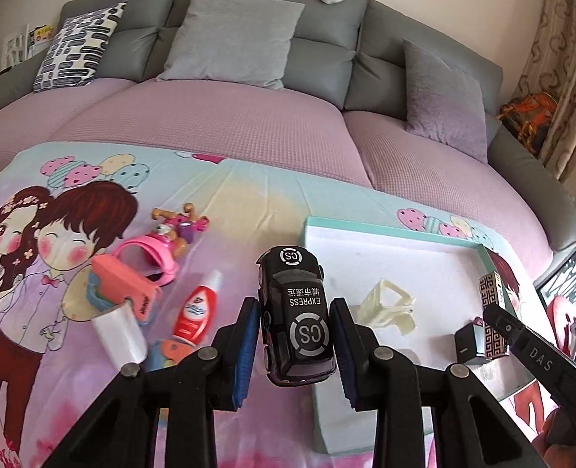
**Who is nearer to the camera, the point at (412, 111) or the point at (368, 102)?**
The point at (412, 111)

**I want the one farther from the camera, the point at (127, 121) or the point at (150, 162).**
The point at (127, 121)

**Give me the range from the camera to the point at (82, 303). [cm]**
~18 cm

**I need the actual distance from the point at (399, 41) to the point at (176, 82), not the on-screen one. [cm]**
~82 cm

